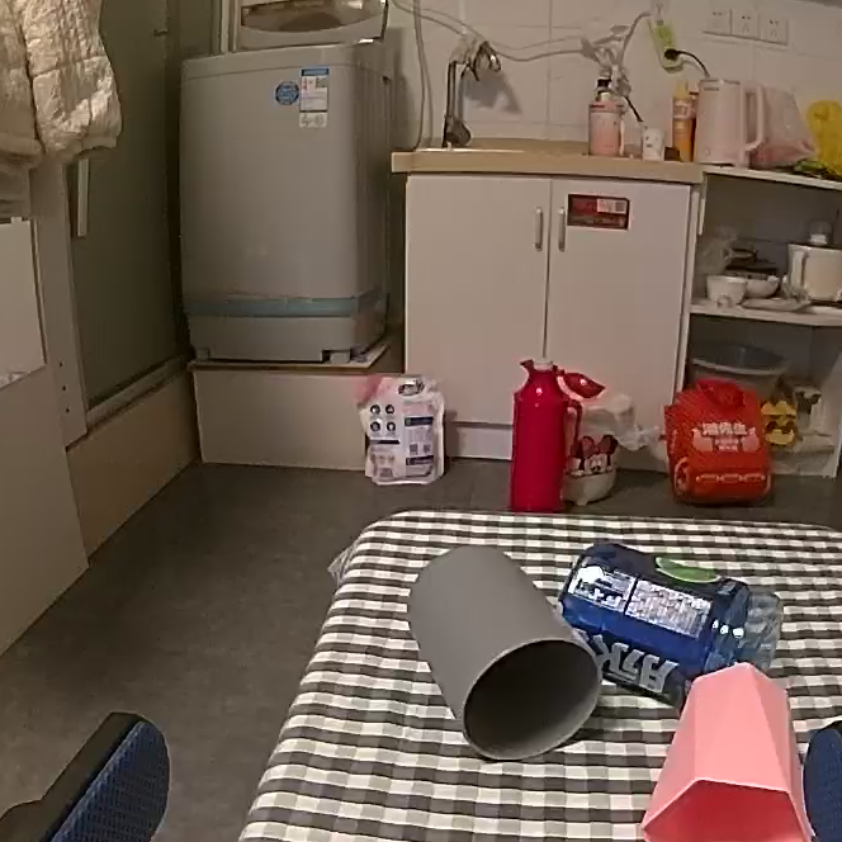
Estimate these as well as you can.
Find the true width of the blue-labelled plastic bottle. Give it in meters. 0.070 m
What's the depth of the red flask in this frame? Give it in meters. 1.625 m
From this photo, how wide is the grey cup? Give it in meters. 0.065 m
i need the depth for the blue-labelled plastic bottle
Give it in meters. 0.382 m
Report the depth value at the grey cup. Give it in meters. 0.398 m
